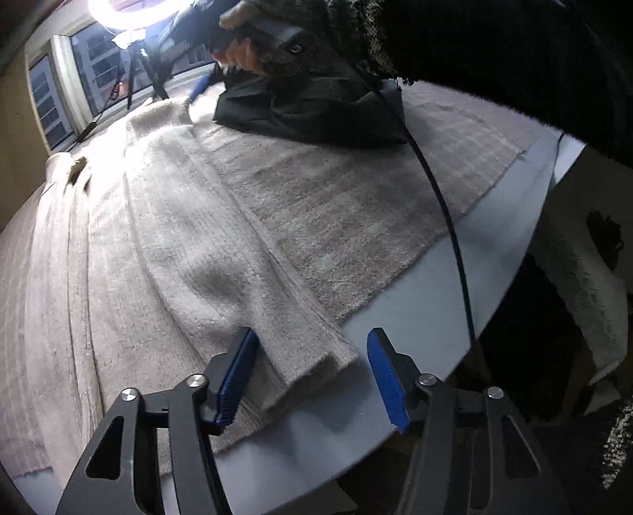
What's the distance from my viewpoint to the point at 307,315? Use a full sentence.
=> The distance from the camera to the point at 307,315 comes out to 123 mm.
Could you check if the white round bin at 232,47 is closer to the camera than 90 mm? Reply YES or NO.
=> I can't see the white round bin here.
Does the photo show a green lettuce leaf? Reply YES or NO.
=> NO
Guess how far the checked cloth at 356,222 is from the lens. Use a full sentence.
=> From the viewpoint of this photo, the checked cloth at 356,222 is 163 mm away.
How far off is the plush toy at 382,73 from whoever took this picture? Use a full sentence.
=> I don't see the plush toy anywhere in the frame.
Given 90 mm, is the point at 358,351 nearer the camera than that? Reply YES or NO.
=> NO
